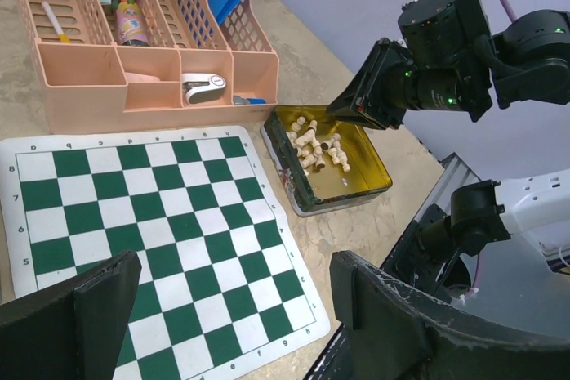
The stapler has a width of 5.9 cm.
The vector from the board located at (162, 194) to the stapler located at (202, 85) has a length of 17.2 cm.
